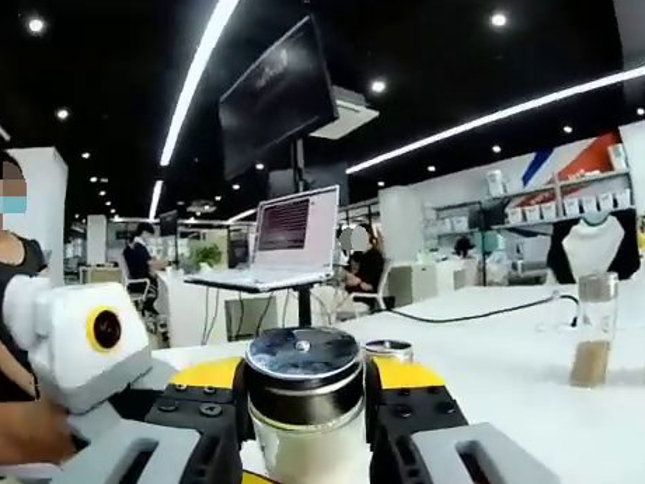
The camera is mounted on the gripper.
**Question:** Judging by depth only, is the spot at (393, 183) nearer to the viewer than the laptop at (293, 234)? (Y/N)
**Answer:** N.

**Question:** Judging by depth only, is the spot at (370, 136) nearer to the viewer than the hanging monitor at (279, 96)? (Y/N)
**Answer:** N.

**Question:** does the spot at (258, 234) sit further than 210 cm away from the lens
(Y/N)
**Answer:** N.

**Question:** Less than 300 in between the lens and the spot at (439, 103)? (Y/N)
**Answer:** Y.

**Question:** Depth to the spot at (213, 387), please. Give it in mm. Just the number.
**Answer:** 77

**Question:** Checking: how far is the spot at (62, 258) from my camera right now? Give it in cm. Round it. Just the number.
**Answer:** 350

